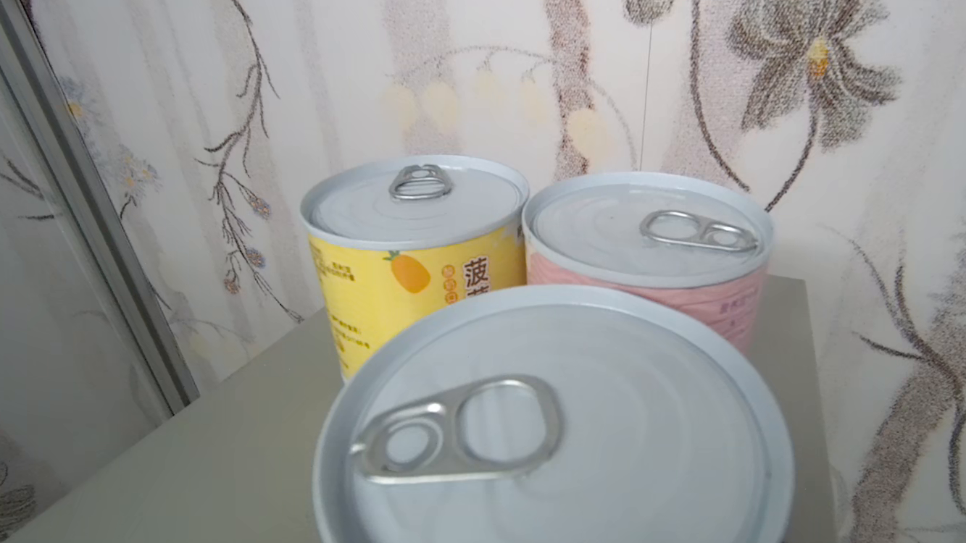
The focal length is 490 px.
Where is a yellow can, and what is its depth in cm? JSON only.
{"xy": [414, 224], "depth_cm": 15.2}
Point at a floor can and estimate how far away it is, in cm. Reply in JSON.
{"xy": [554, 460], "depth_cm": 7.6}
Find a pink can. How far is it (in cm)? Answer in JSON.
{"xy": [660, 237], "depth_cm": 14.2}
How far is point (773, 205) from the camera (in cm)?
32.5
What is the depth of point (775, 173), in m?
0.316
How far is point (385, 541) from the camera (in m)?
0.065
